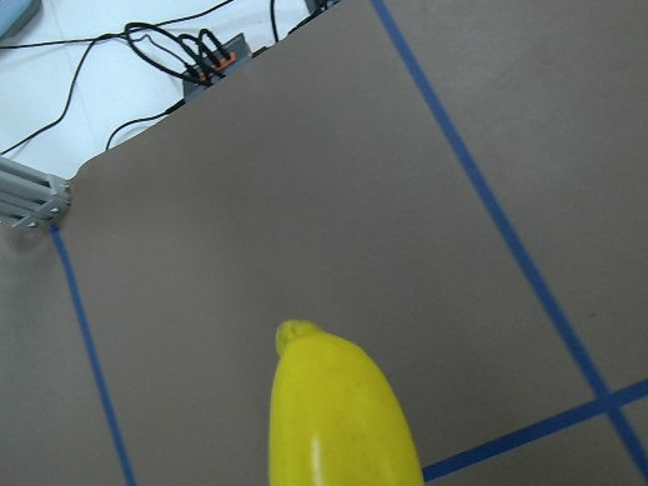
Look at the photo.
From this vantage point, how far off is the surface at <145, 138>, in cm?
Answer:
Looks like 58.5 cm.
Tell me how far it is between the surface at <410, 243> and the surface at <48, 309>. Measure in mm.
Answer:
Around 383 mm, point to point.
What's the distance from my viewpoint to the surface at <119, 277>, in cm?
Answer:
It's 56.4 cm away.
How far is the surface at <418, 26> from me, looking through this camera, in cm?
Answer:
The depth is 50.2 cm.
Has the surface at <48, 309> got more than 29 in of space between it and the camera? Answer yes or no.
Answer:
No
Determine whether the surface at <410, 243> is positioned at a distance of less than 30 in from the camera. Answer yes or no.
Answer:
Yes
